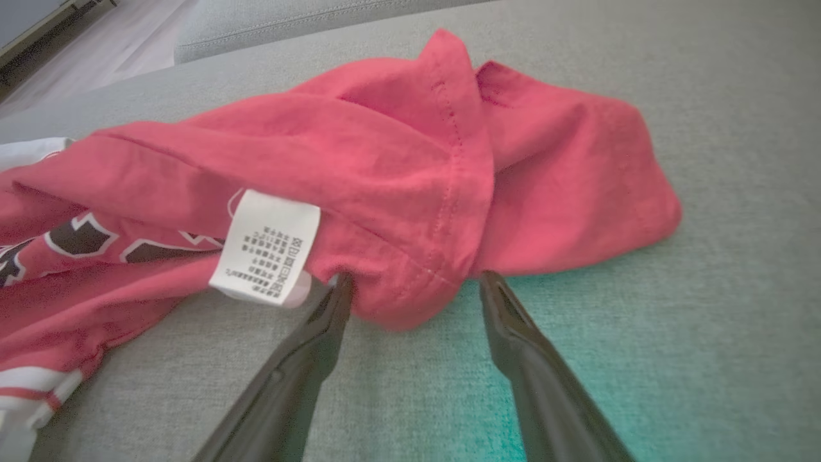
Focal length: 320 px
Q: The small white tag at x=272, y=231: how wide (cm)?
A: 2.5
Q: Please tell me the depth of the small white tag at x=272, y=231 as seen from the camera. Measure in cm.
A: 10.1
